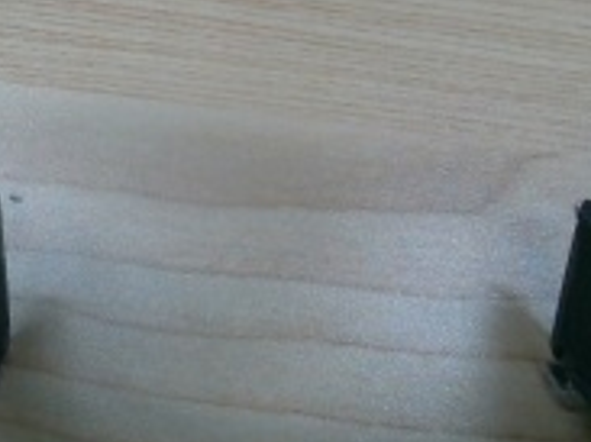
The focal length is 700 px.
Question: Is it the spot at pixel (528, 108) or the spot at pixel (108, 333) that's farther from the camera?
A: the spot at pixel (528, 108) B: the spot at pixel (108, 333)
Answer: A

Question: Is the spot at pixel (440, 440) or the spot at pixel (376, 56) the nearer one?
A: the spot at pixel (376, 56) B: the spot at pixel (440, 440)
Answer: B

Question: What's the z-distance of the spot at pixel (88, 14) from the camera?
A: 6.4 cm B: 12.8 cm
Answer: B

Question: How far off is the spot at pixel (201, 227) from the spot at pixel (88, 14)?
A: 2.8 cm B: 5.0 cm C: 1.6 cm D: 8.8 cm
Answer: B

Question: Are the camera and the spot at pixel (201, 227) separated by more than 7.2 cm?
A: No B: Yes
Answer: B

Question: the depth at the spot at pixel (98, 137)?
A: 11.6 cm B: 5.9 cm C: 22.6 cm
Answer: A

